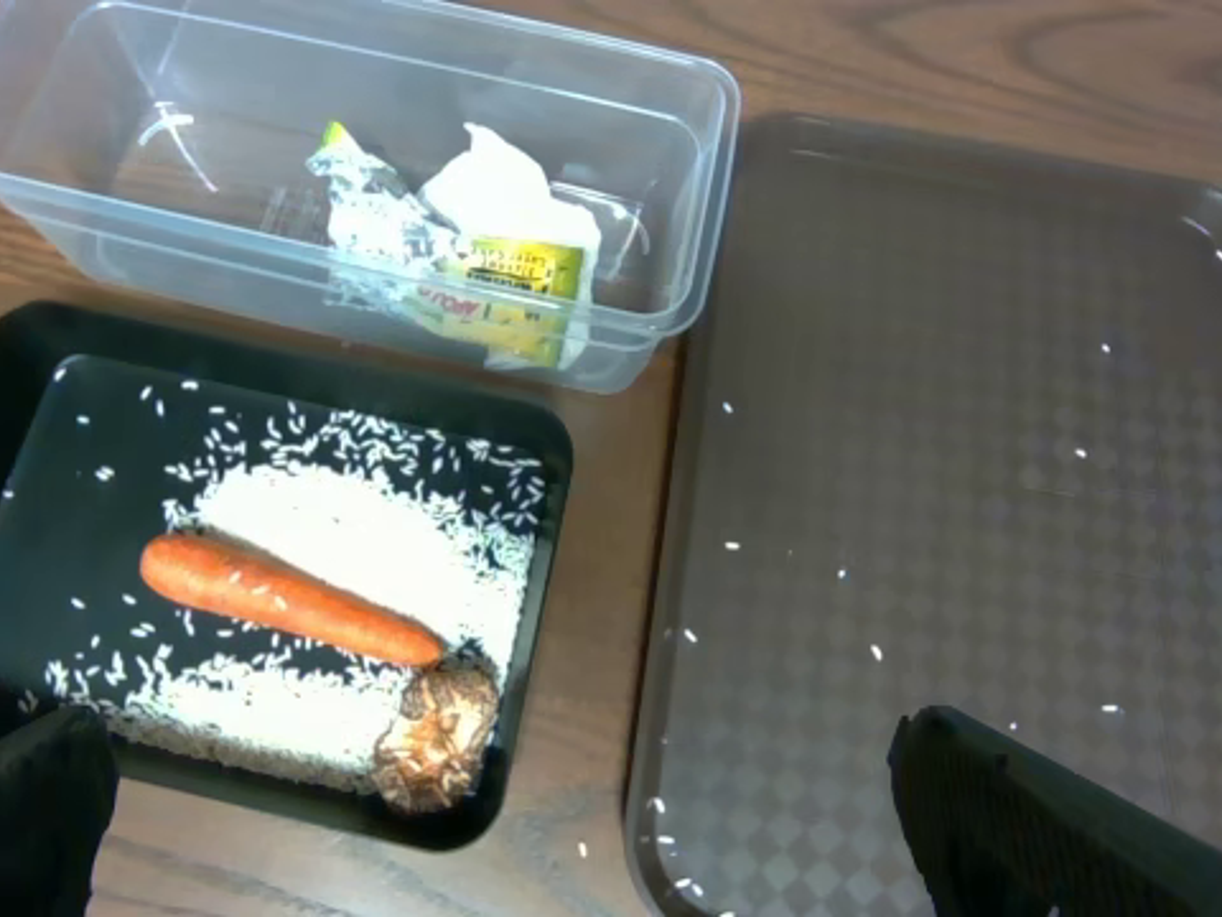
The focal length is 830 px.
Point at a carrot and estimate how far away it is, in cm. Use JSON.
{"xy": [217, 576], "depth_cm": 35.1}
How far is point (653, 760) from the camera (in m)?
0.358
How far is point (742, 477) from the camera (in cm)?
39.6
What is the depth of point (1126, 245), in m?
0.438
